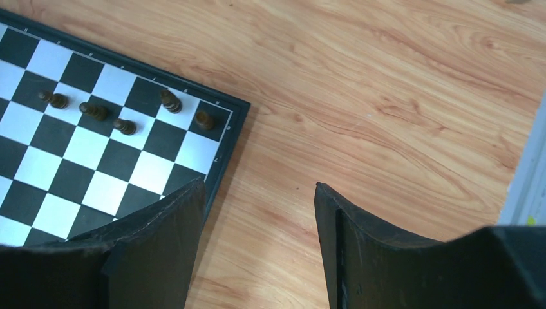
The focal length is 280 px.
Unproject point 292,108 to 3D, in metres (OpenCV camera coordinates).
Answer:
(0.026, -0.051, 0.316)

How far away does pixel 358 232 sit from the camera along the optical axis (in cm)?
7.8

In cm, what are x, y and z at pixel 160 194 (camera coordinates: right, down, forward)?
(-11.2, 4.3, 28.0)

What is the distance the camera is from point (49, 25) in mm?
308

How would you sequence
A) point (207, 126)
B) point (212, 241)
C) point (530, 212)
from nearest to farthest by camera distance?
point (207, 126) < point (212, 241) < point (530, 212)

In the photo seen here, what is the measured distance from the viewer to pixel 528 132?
0.330m

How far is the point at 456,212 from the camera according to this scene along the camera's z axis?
31.7 cm

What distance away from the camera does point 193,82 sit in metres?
0.290

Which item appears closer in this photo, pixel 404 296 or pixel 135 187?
pixel 404 296

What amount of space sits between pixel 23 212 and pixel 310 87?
32.4cm

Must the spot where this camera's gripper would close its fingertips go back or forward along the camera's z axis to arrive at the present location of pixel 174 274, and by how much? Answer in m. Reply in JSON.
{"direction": "back", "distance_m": 0.048}

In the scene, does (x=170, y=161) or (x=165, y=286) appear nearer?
(x=165, y=286)

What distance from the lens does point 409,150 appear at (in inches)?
12.59

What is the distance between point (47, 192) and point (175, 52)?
19.6 centimetres

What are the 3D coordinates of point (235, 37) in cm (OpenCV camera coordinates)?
(-4.0, -13.4, 31.9)

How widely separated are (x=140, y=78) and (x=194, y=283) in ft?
0.740

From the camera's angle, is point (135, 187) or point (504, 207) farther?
point (504, 207)

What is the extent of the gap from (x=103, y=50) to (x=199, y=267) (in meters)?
0.251

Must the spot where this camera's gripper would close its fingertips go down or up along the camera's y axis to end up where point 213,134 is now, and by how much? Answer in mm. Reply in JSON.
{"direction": "up", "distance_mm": 37}

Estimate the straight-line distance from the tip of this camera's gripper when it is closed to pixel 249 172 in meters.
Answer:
0.159

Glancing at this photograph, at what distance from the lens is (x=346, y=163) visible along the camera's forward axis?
12.38 inches

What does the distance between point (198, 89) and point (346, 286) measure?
0.823 feet

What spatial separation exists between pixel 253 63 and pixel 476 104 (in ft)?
0.891

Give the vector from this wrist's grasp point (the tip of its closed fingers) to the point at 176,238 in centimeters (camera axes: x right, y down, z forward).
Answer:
(-2.9, 1.4, -4.6)

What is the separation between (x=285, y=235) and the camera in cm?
30.4

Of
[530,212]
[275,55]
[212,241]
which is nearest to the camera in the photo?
[212,241]

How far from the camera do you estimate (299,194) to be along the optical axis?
0.309 metres
